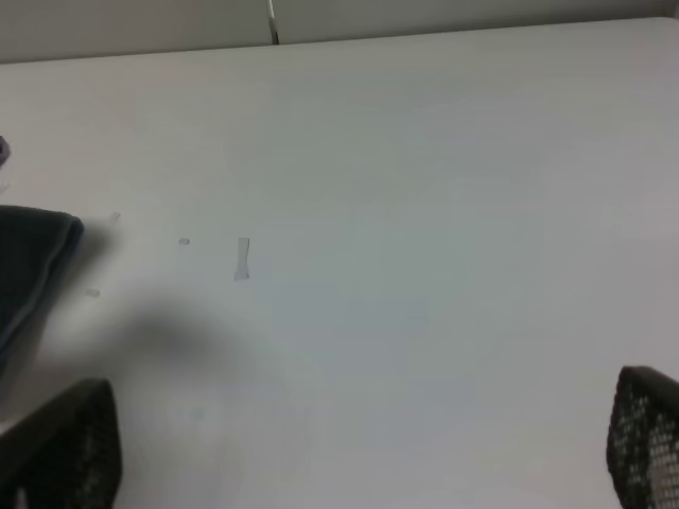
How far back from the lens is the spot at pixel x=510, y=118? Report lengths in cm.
Close to 57.1 cm.
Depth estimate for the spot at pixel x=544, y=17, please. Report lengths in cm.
68.5 cm, roughly.
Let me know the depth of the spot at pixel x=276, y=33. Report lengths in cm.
Roughly 69.1 cm from the viewpoint.
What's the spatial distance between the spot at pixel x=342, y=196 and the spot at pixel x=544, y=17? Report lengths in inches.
Close to 13.3 in.
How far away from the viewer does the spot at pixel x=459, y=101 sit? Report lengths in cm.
It's about 58.9 cm away.
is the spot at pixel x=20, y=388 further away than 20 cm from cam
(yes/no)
Yes
